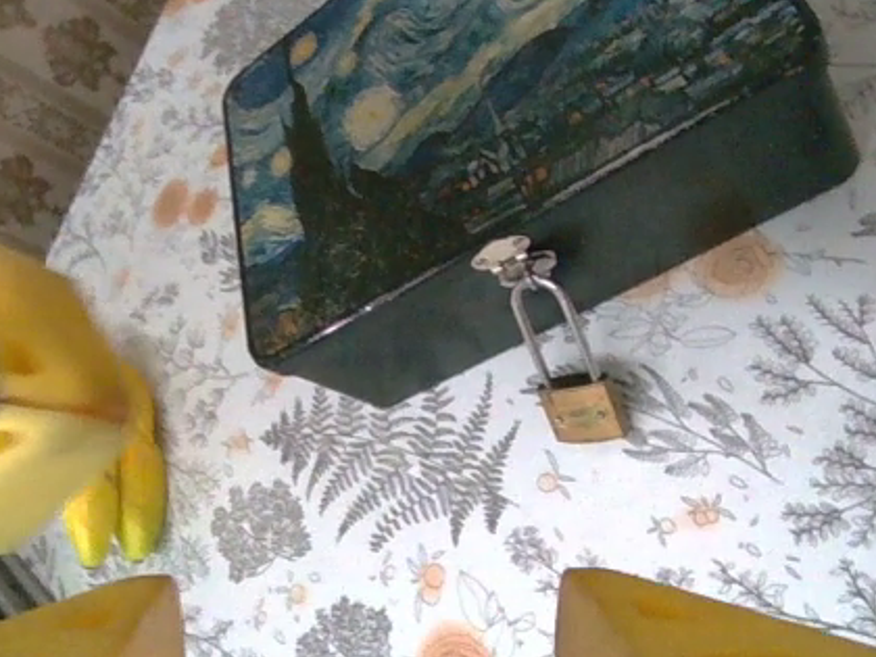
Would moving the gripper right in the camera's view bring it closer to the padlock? yes
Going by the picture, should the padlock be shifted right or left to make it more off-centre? right
